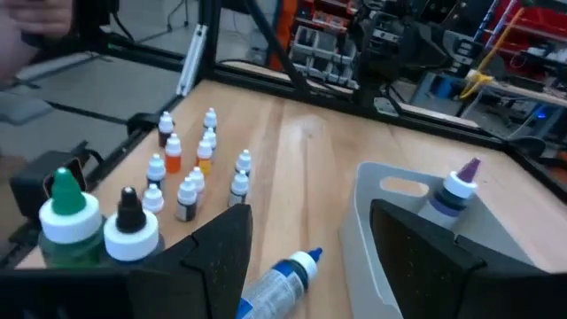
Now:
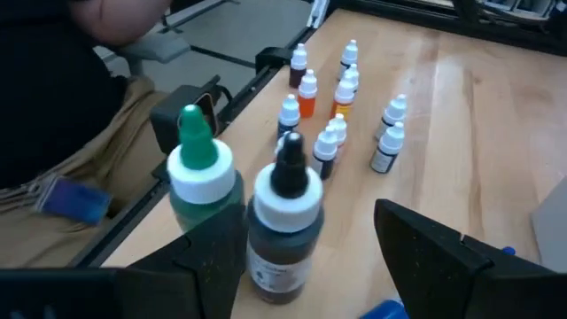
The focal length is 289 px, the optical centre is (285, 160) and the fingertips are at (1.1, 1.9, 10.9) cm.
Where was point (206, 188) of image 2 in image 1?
[77, 228]
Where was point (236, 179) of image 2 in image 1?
[103, 220]
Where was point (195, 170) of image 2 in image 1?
[66, 215]
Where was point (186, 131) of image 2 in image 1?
[59, 187]
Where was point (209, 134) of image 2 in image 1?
[79, 189]
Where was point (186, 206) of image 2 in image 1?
[57, 246]
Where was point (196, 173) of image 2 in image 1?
[67, 217]
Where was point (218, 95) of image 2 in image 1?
[86, 157]
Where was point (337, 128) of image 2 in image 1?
[195, 178]
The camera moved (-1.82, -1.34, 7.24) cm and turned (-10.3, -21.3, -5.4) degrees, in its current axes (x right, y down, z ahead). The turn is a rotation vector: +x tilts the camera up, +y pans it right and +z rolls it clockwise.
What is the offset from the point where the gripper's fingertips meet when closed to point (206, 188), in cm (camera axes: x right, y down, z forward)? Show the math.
In image 1: (77, 228)
Lens distortion: small
With the camera's turn undone = (77, 228) rotated by (10.3, 21.3, 5.4) degrees = (211, 156)
Disparity in y = 156 - 188 = -32 px
Pixels from centre = 156 - 160 = -4 px
Depth = (focal length · move down - pixels from centre · move ahead) / disparity = (289 · (-1.34) - (-4) · 7.24) / (-32) = (-387.26 - (-28.96)) / (-32) = -358.3 / (-32) = 11.2 cm
Right of the camera = (x - centre x) · depth / focal length = (206 - 285) · 11.2 / 289 = -3.1 cm
Down from the camera = (y - centre y) · depth / focal length = (188 - 160) · 11.2 / 289 = 1.1 cm
Offset = (right, down, depth) - fingertips = (-3.1, 1.1, 11.2) - (1.1, 1.9, 10.9) = (-4.2, -0.8, 0.3) cm
If I closed now, would that point be between the fingertips? maybe
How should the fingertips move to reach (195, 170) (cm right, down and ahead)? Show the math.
In image 1: (66, 215)
Lens distortion: small
With the camera's turn undone = (66, 215) rotated by (10.3, 21.3, 5.4) degrees = (203, 145)
Disparity in y = 145 - 170 = -25 px
Pixels from centre = 145 - 160 = -15 px
Depth = (focal length · move down - pixels from centre · move ahead) / disparity = (289 · (-1.34) - (-15) · 7.24) / (-25) = (-387.26 - (-108.6)) / (-25) = -278.66 / (-25) = 11.1 cm
Right of the camera = (x - centre x) · depth / focal length = (195 - 285) · 11.1 / 289 = -3.5 cm
Down from the camera = (y - centre y) · depth / focal length = (170 - 160) · 11.1 / 289 = 0.4 cm
Offset = (right, down, depth) - fingertips = (-3.5, 0.4, 11.1) - (1.1, 1.9, 10.9) = (-4.6, -1.5, 0.2) cm
If I closed now, would that point be between the fingertips? maybe
